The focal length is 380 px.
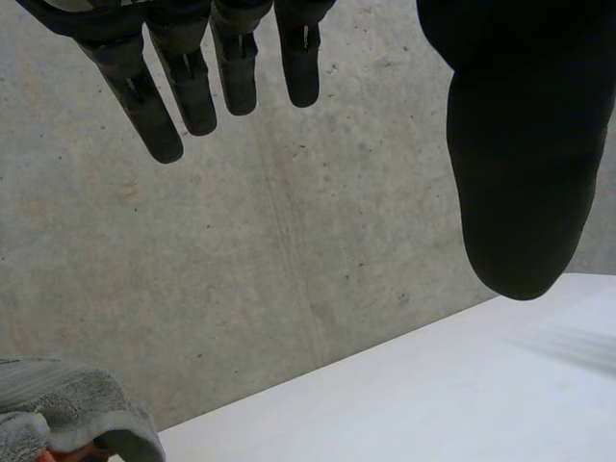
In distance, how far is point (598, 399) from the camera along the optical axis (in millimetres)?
419

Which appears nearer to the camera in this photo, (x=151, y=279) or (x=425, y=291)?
(x=151, y=279)

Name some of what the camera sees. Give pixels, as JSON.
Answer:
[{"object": "grey cloth", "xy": [67, 414]}]

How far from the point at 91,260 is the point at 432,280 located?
0.662 meters

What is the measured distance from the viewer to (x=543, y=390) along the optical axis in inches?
18.24

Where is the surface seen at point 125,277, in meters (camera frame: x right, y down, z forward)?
(-0.308, 0.073, 0.632)

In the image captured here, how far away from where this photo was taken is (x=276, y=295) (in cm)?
71.3

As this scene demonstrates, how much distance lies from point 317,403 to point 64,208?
0.511m

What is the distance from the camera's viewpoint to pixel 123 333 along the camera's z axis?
2.059 feet

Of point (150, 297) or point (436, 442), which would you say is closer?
point (436, 442)

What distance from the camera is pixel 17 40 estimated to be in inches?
23.51

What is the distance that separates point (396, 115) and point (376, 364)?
511 mm

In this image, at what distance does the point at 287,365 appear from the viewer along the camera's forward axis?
0.713 meters

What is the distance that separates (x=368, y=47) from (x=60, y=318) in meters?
0.771

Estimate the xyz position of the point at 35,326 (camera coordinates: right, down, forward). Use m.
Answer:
(-0.430, 0.146, 0.588)

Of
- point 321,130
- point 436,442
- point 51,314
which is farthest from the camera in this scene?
point 321,130

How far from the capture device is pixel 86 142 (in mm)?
621

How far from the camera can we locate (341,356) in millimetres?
748
